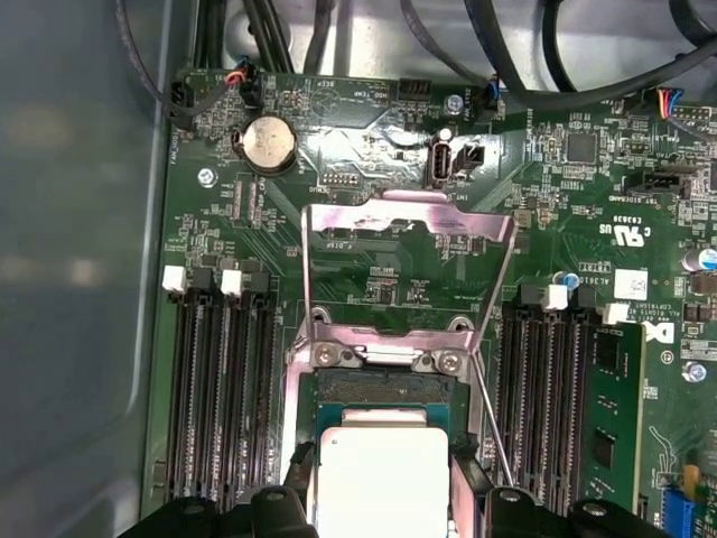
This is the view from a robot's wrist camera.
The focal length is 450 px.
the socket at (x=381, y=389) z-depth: 0.155m
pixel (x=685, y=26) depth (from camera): 0.167m
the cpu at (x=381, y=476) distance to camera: 0.146m
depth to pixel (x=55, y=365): 0.119m
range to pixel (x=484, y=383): 0.171m
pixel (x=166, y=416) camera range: 0.169m
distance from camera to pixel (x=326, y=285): 0.174m
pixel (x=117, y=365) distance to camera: 0.151m
